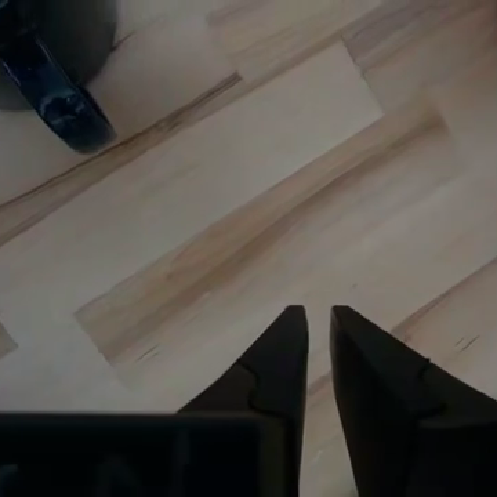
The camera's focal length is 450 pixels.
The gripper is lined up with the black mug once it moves 0.090 metres left and 0.066 metres up.
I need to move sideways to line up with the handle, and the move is 0.080 metres left.
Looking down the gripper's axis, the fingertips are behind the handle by 0.055 metres.
